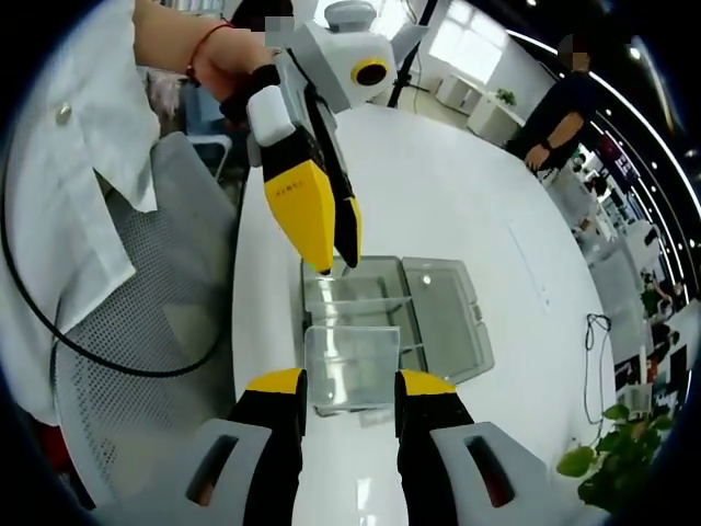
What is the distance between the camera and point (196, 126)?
1.982 ft

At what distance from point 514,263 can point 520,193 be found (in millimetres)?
401

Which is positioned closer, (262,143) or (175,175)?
(262,143)

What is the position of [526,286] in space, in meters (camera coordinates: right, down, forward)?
(0.362, 0.038, 0.380)

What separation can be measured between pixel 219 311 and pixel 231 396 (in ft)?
0.31

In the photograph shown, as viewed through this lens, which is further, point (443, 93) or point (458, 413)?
point (443, 93)

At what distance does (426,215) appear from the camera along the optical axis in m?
0.39

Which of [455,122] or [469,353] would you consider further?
[455,122]

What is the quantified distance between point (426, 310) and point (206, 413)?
0.870 feet

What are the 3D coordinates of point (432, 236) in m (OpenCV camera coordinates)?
(0.134, -0.054, 0.367)

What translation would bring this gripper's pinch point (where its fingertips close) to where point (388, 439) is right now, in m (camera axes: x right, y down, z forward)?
(0.037, 0.128, 0.077)

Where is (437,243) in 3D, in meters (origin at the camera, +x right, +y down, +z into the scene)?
(0.141, -0.040, 0.362)

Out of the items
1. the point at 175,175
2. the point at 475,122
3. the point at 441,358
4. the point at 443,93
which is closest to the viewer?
the point at 175,175

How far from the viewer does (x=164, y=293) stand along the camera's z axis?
151 millimetres

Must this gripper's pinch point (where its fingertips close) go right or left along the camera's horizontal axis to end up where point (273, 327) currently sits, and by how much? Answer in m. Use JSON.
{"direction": "left", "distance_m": 0.089}

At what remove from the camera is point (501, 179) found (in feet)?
1.97

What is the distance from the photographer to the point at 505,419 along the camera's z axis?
0.773ft

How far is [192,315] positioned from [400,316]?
223 millimetres

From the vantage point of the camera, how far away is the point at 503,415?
238 mm

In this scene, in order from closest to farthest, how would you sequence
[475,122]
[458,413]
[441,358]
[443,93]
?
1. [458,413]
2. [441,358]
3. [475,122]
4. [443,93]

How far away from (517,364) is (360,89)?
16.66 inches

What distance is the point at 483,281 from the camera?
0.35 m

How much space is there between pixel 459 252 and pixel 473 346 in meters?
0.17

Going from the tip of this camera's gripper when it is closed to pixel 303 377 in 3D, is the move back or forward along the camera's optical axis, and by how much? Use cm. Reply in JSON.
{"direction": "back", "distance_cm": 2.6}

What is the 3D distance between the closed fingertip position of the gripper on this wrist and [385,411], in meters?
0.14

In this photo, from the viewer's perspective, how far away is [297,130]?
8.0 cm

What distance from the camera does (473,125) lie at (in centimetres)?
290.6
